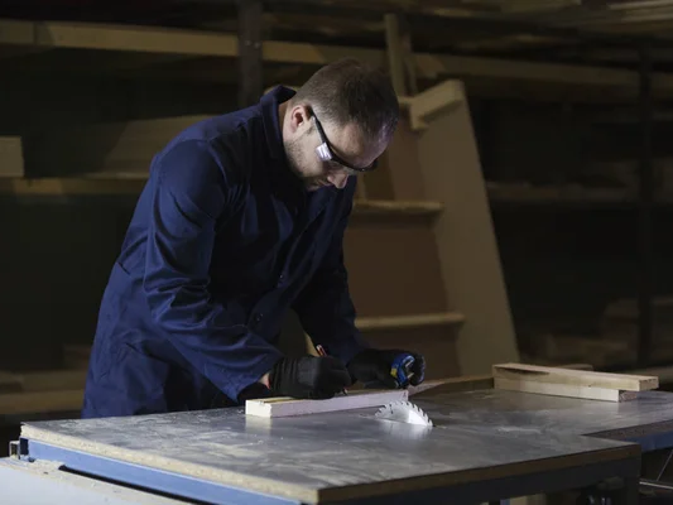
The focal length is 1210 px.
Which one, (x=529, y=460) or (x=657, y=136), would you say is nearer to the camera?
(x=529, y=460)

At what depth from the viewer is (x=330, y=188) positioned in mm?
3045

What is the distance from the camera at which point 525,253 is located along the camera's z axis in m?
6.62

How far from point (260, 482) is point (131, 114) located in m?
3.76

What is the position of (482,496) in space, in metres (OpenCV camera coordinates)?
(0.26, 0.43, 2.13)

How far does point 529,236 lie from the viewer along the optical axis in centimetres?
663

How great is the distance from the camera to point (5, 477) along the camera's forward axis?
2487mm

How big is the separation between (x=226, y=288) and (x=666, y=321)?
138 inches

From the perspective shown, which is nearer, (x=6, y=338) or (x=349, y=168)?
(x=349, y=168)

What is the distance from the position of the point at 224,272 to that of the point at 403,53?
2.22 metres

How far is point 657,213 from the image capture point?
6.84m

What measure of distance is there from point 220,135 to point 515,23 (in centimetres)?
260

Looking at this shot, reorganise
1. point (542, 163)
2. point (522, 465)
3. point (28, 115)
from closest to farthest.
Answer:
point (522, 465), point (28, 115), point (542, 163)

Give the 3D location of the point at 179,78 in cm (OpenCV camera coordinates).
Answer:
(-69, -76, 533)

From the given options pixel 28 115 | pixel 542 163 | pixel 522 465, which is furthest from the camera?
pixel 542 163

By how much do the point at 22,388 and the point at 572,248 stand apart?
3.46 m

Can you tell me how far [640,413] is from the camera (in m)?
2.85

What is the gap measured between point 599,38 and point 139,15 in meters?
2.04

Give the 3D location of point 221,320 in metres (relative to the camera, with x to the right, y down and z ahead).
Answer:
(-0.26, 0.15, 2.78)

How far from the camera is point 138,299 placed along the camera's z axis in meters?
2.97

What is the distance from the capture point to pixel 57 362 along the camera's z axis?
532 centimetres

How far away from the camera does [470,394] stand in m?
3.21

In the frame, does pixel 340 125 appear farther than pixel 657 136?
No
